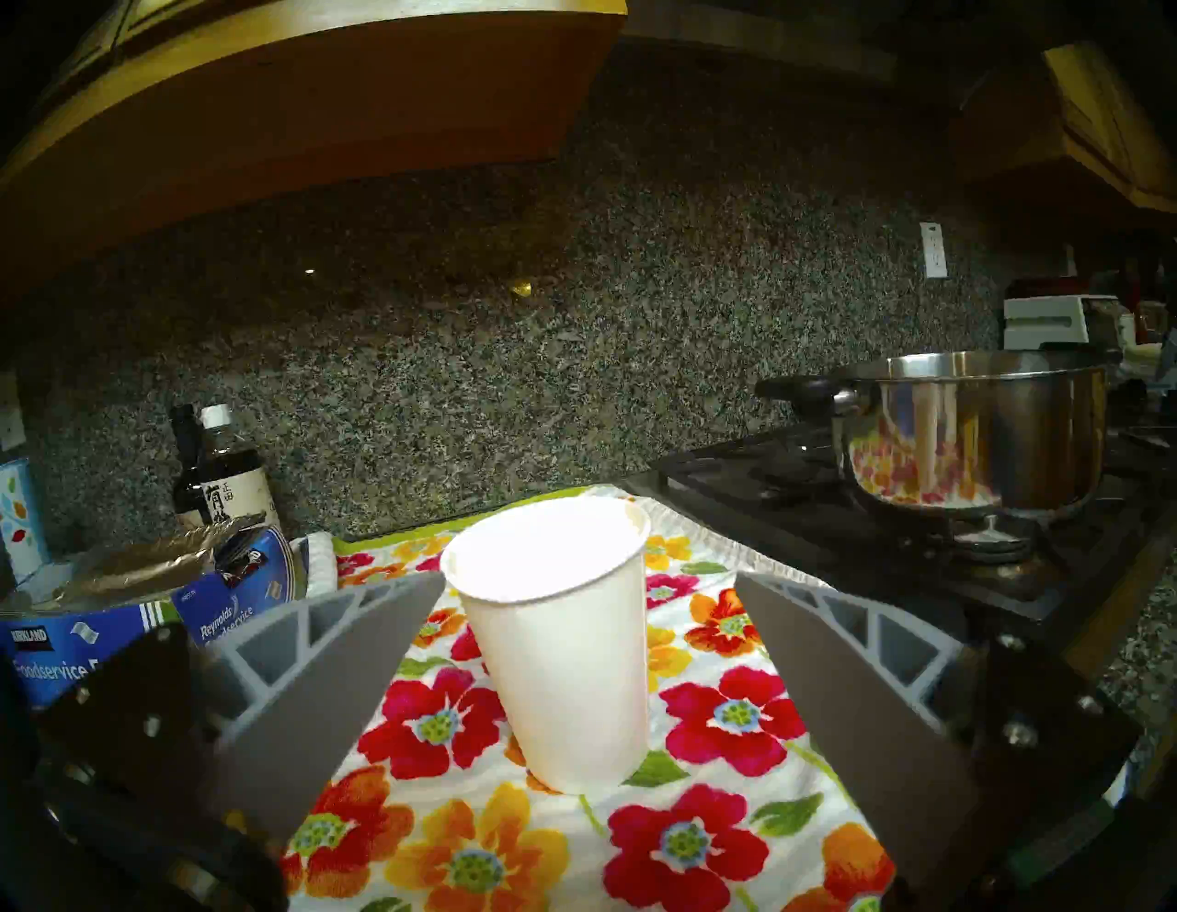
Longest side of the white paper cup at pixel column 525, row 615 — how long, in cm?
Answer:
roughly 12.1 cm
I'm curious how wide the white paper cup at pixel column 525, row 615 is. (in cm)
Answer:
roughly 6.3 cm
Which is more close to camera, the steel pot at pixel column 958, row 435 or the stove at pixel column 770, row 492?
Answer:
the steel pot
